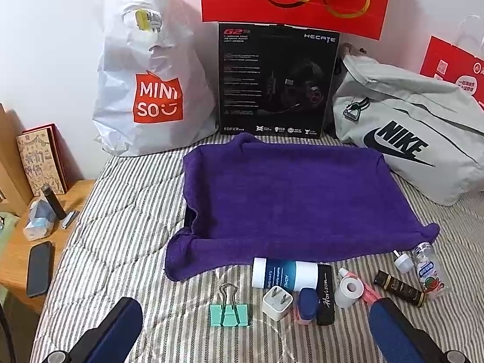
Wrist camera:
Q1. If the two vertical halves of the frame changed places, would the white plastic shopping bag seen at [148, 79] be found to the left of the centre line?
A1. no

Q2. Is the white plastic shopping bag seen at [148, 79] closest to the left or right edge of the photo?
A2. left

